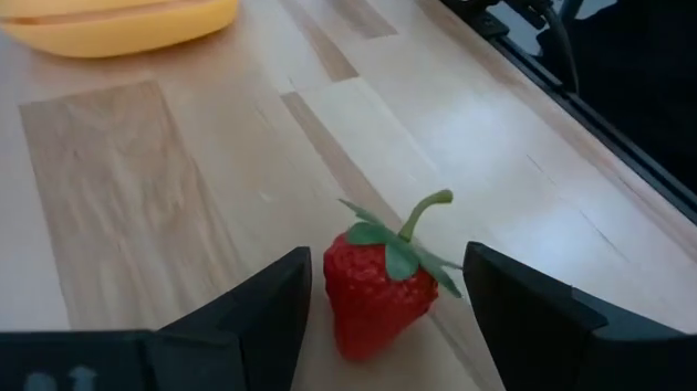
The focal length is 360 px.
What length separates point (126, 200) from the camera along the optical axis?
4.57 inches

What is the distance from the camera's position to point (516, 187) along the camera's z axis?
0.505 ft

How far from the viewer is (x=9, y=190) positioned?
11.1 centimetres

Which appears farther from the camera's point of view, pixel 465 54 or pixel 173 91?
pixel 465 54

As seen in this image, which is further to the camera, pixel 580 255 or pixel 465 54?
pixel 465 54

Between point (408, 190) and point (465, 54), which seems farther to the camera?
point (465, 54)

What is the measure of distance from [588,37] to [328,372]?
10.25 inches

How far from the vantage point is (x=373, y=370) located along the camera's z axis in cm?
10.2

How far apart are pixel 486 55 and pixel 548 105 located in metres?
0.046

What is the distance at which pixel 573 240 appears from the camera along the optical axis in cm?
14.4

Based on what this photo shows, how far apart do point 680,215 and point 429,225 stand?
130 mm

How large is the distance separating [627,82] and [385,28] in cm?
15.2

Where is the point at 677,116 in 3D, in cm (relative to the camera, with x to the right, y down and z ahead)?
(19.2, -4.6, 20.5)

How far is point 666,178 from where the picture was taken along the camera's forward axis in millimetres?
177

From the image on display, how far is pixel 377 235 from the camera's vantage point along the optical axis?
0.098 meters

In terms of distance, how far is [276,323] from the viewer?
0.073 metres

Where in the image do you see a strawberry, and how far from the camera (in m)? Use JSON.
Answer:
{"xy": [376, 294], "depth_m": 0.090}

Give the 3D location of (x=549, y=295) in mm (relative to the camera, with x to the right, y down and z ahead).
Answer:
(40, 20, 70)
